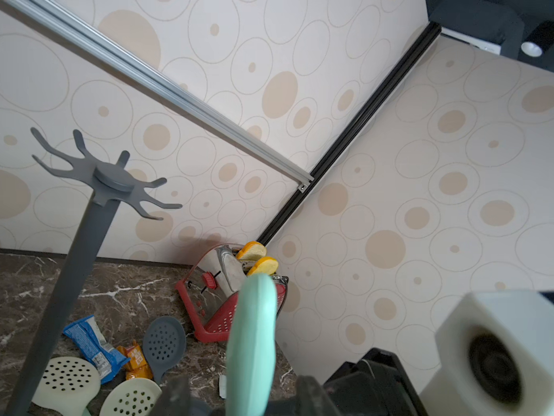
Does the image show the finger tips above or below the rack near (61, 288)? The finger tips appear below the rack near (61, 288) in the image.
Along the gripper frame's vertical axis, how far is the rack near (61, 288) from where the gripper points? The gripper should go 1.7 inches down.
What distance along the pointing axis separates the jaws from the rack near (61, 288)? Close to 4.4 inches.
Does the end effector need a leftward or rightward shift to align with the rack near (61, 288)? Left, judging by the image.
